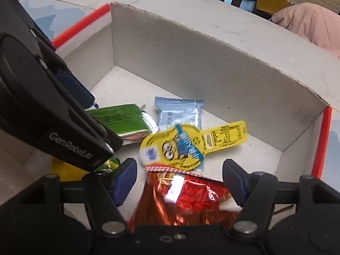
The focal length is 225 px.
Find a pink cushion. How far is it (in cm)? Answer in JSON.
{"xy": [335, 38], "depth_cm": 51.0}
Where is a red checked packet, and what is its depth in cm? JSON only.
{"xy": [194, 191], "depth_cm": 19.6}
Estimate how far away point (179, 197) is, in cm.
19.4
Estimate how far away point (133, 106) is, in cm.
24.5
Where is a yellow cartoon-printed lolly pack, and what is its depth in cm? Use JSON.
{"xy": [179, 144], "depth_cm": 23.6}
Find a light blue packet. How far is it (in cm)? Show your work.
Position in the image: (177, 110)
Opposite edges: (158, 113), (201, 117)
Span in the image = sqrt((201 - 158)^2 + (117 - 113)^2) = 43 px
Real span: about 5.1 cm
Depth = focal length * real span / span in the image = 225 * 5.1 / 43 = 26.7 cm
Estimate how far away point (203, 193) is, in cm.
19.6
